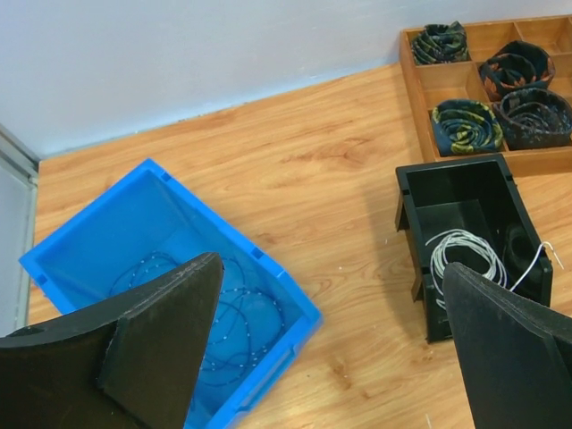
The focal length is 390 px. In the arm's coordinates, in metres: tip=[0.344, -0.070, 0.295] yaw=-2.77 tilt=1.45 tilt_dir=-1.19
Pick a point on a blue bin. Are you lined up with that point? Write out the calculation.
Blue bin: at (146, 227)
Spot straight below the gripper: (355, 389)
Gap right in the image ≈ -0.232 m
Gap up in the image ≈ 0.159 m
Image right, in the arm's axes = (cos(yaw), sin(yaw)) = (cos(-2.77), sin(-2.77)) = (-0.932, -0.363)
Image up, in the arm's axes = (-sin(yaw), cos(yaw)) = (0.363, -0.932)
Move = gap right · image right + gap up · image up = -0.232 · (-0.932, -0.363) + 0.159 · (0.363, -0.932) = (0.274, -0.064) m
Target = tip + move = (0.344, -0.070) + (0.274, -0.064) = (0.618, -0.134) m
Distance to move = √(0.274² + (-0.064)²) = 0.281 m
Lined up (within 0.02 m)? 0.281 ≥ 0.02, so no
